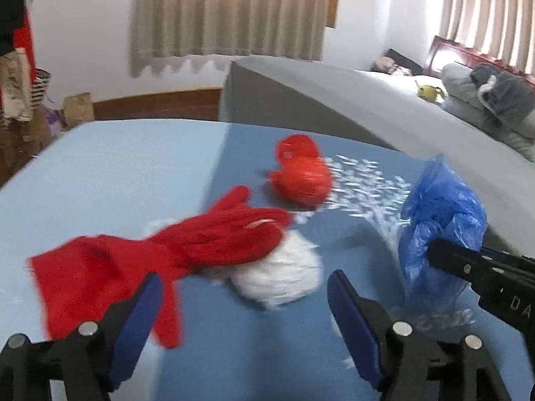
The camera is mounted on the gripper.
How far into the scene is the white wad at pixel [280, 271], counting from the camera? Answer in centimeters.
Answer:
15.0 cm.
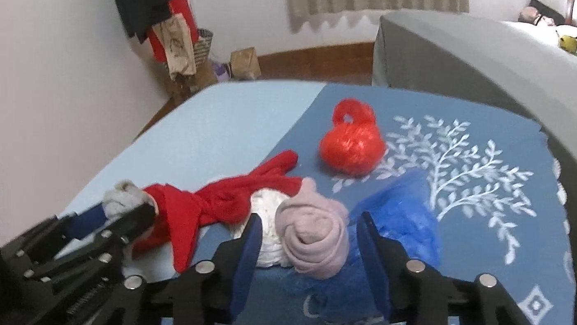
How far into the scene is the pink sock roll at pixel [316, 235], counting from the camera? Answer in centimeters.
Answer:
11.2 cm.
